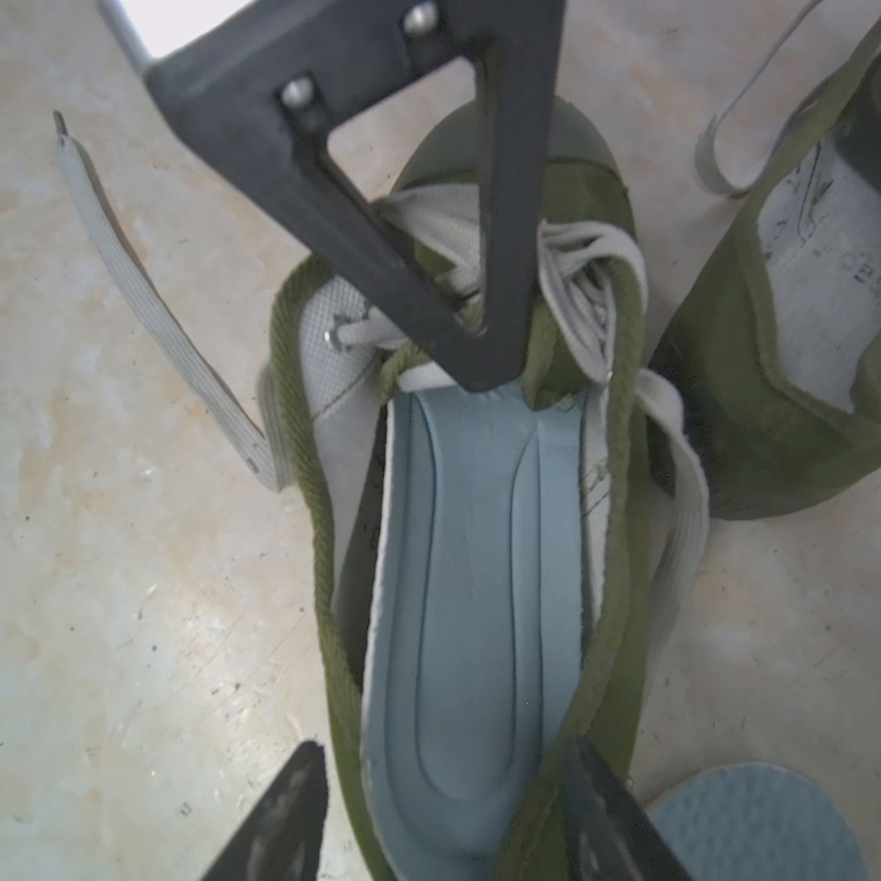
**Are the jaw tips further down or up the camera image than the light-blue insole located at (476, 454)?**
down

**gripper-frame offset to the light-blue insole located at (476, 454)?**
0.7 cm to the right, 2.5 cm up and 6.8 cm forward

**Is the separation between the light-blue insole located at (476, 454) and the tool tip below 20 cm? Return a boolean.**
true

